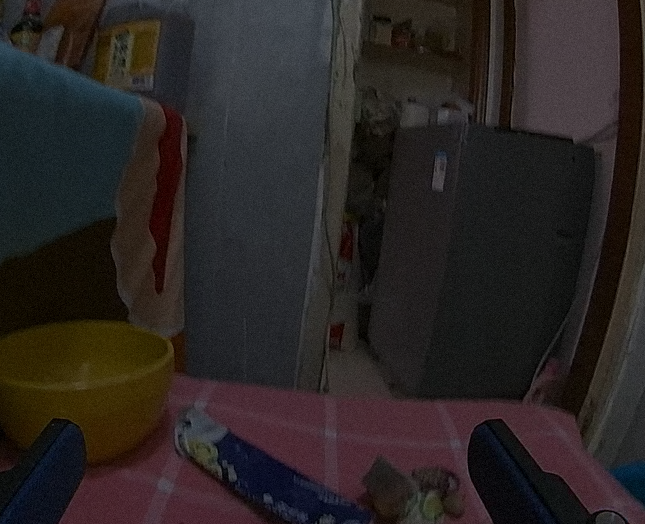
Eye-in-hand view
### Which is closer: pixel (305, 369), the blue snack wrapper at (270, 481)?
It's the blue snack wrapper at (270, 481).

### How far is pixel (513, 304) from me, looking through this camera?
Maybe 1.167 m.

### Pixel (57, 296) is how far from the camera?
0.307 m or so.

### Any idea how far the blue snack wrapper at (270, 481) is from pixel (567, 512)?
Estimated: 0.208 m.

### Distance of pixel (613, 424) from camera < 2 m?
yes

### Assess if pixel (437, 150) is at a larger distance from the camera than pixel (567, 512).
yes

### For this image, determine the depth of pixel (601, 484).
0.259 m, roughly.

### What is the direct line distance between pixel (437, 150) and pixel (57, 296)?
It's about 1.042 m.

